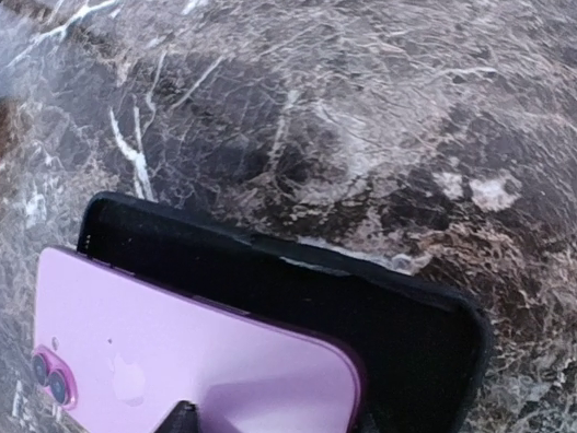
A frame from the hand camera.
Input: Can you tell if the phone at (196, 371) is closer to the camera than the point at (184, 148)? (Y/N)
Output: Y
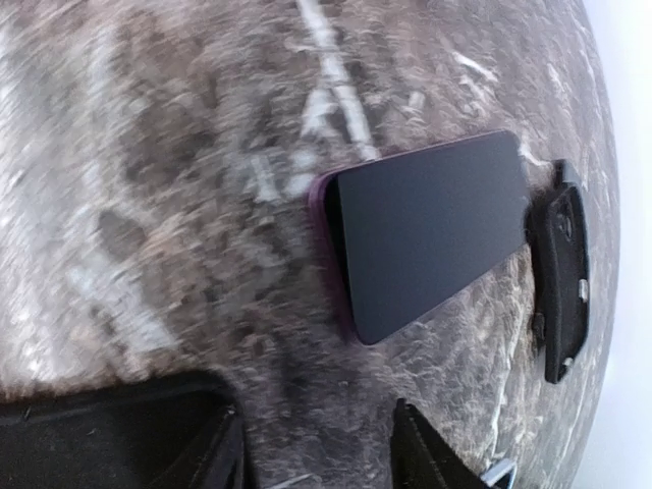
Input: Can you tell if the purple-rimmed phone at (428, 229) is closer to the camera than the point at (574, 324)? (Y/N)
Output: Y
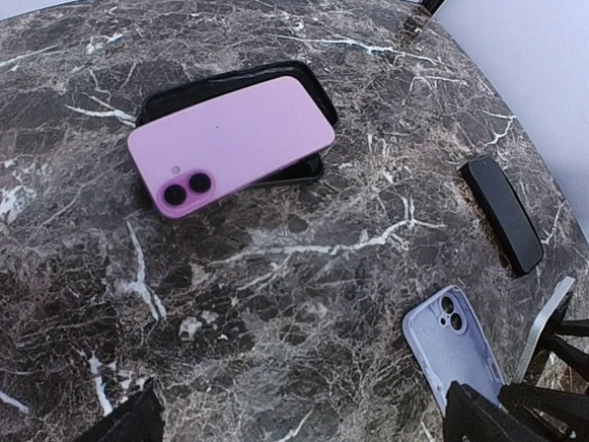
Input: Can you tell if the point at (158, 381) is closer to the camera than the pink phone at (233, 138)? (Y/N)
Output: Y
